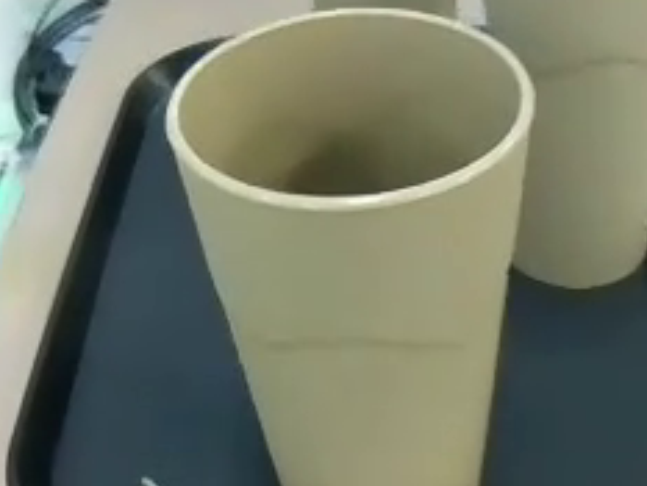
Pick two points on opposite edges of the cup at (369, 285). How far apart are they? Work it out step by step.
Real size ≈ 7.4 cm
Edge pixels: (208, 263), (505, 305)
Size in pixels = √((505 - 208)² + (305 - 263)²) = 300 px
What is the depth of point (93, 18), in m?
0.819
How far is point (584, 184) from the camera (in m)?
0.371
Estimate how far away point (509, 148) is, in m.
0.218
